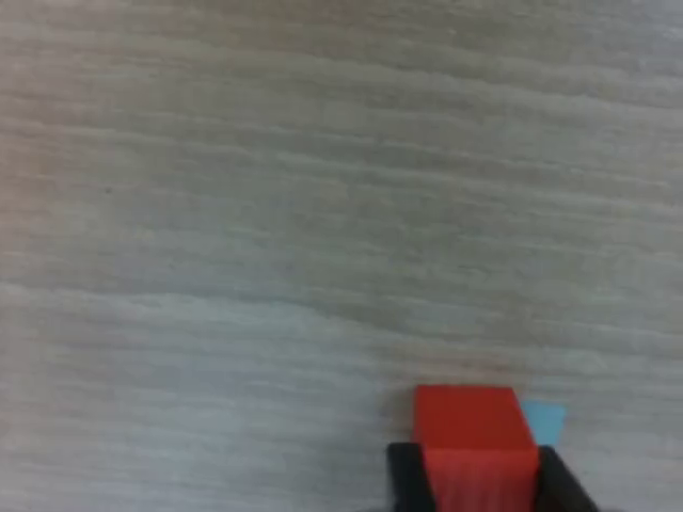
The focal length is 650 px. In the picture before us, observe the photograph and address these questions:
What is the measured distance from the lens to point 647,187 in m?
0.15

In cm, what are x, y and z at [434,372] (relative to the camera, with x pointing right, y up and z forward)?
(2.4, -2.9, 16.7)

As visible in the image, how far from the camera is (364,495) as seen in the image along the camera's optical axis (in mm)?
181

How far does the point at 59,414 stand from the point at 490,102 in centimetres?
13.6

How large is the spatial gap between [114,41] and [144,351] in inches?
2.98

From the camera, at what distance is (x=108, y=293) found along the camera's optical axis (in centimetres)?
16.3

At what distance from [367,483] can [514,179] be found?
92 millimetres

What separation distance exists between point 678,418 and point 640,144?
73 millimetres

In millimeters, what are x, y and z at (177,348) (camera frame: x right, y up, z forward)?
(-42, -23, 168)

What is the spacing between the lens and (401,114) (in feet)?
0.47

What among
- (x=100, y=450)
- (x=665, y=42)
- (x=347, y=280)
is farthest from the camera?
(x=100, y=450)

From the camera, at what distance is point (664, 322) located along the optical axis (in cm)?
15.9

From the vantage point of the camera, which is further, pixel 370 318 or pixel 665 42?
pixel 370 318

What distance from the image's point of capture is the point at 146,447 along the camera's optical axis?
7.05 inches

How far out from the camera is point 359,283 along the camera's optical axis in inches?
6.26

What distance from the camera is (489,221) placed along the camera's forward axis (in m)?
0.15

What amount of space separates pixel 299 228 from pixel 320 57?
0.04 meters

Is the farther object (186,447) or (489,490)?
(186,447)

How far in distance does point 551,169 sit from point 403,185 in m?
0.03

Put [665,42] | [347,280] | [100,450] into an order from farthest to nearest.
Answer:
[100,450] > [347,280] > [665,42]

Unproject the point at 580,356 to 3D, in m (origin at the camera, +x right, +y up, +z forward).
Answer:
(0.059, -0.025, 0.163)

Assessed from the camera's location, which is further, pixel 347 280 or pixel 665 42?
pixel 347 280

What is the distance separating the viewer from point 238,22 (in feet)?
0.46
